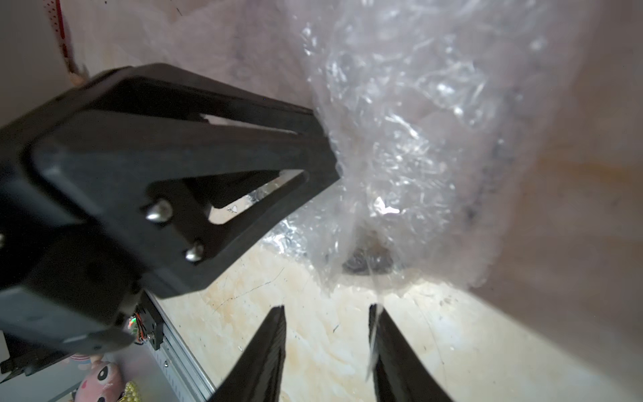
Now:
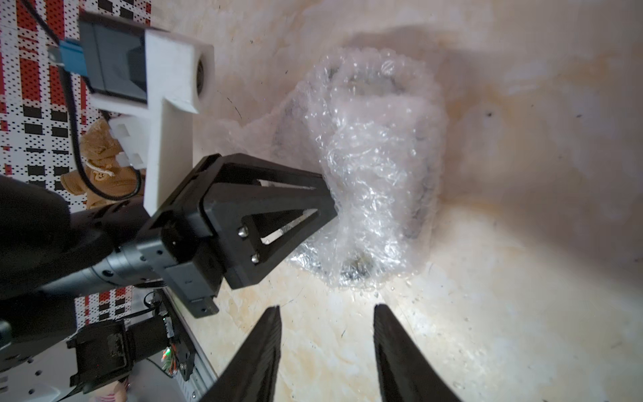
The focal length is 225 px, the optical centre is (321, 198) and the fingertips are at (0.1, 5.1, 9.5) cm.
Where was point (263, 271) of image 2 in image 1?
[212, 270]
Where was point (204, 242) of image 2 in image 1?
[72, 236]
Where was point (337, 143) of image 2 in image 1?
[352, 28]
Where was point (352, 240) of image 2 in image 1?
[362, 222]
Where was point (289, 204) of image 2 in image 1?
[250, 161]
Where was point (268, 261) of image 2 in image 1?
[220, 256]
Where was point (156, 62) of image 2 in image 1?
out of view
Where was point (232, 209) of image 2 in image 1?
[118, 169]
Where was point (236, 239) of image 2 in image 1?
[143, 226]
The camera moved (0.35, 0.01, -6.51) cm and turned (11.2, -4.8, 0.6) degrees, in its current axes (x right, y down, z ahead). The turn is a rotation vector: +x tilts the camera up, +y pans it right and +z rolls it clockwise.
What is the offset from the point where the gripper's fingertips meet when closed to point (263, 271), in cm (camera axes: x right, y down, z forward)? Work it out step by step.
In image 1: (212, 270)
Lens distortion: small
Corrected for the turn = (212, 270) rotated by (-11.2, 4.8, -0.6) degrees = (227, 320)
Shift in y = 320 - 271 = 49 px
Pixels from centre = 320 - 198 = 122 px
Depth = (focal length * move down - pixels from centre * move ahead) / shift = (225 * 0.01 - 122 * (-6.51)) / 49 = (2.25 - (-794.22)) / 49 = 796.47 / 49 = 16.3 cm
Right of the camera ~ -4.2 cm
Down from the camera ~ 4.9 cm
Offset = (right, down, depth) - fingertips = (-4.2, 4.9, 16.3) - (0.1, 5.1, 9.5) = (-4.3, -0.2, 6.8) cm
Between the fingers? no
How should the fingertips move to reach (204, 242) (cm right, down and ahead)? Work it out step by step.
In image 1: (72, 236)
Lens distortion: small
Corrected for the turn = (72, 236) rotated by (-11.2, 4.8, -0.6) degrees = (100, 281)
Shift in x = 100 - 204 = -104 px
Pixels from centre = 100 - 321 = -221 px
Depth = (focal length * move right - pixels from centre * move ahead) / shift = (225 * 0.35 - (-221) * (-6.51)) / (-104) = (78.75 - 1438.71) / (-104) = -1359.96 / (-104) = 13.1 cm
Right of the camera ~ -6.8 cm
Down from the camera ~ 2.4 cm
Offset = (right, down, depth) - fingertips = (-6.8, 2.4, 13.1) - (0.1, 5.1, 9.5) = (-6.9, -2.7, 3.6) cm
Between the fingers? no
